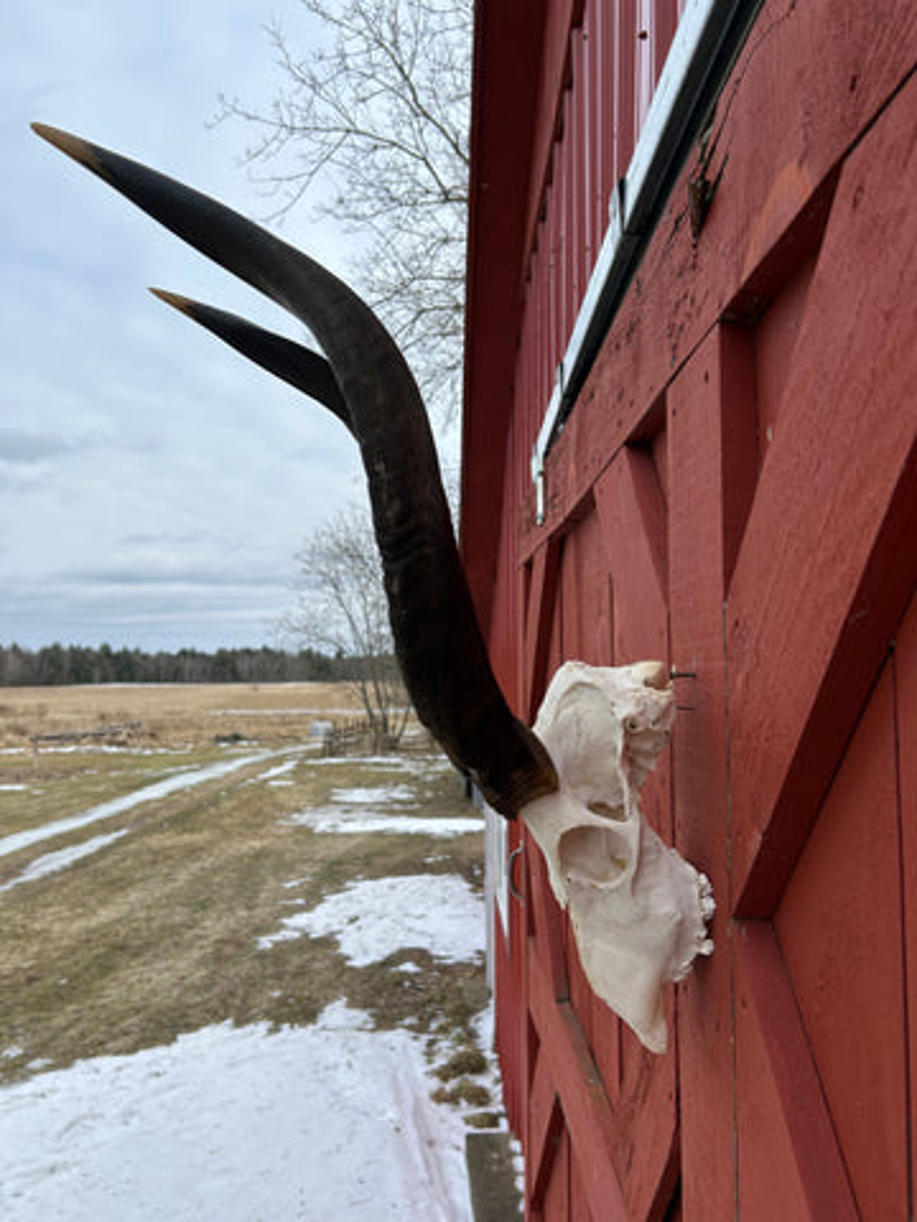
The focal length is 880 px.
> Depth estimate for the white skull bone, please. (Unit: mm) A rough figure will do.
742 mm
